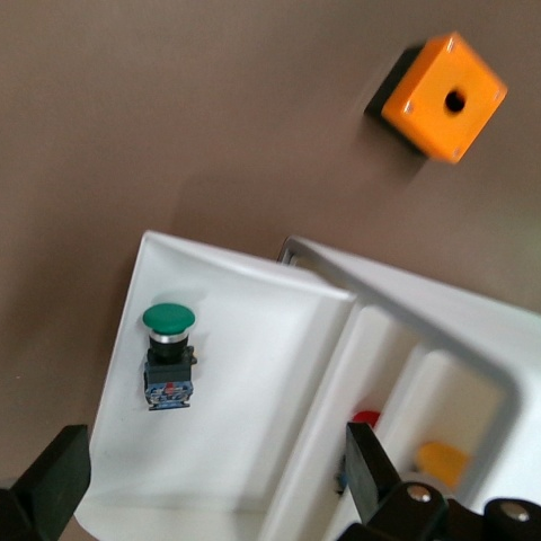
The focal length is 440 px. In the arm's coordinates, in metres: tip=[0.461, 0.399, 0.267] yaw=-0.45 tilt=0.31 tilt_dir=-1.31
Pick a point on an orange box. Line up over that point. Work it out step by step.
Orange box: pixel (449, 95)
Where the gripper would land: (180, 271)
Error right in the image: about 0.239 m
Error up in the image: about 0.126 m
Image right, in the arm's axes = (cos(yaw), sin(yaw)) = (cos(-0.45), sin(-0.45)) = (0.900, -0.435)
Image up, in the arm's axes = (-sin(yaw), cos(yaw)) = (0.435, 0.900)
Move = error right * image right + error up * image up = 0.239 * (0.900, -0.435) + 0.126 * (0.435, 0.900) = (0.270, 0.009) m
Target = tip + move = (0.461, 0.399) + (0.270, 0.009) = (0.731, 0.408) m
Length of the move = sqrt(0.270^2 + 0.009^2) = 0.270 m
Lined up before moving (within 0.02 m)? 0.270 >= 0.02, so no
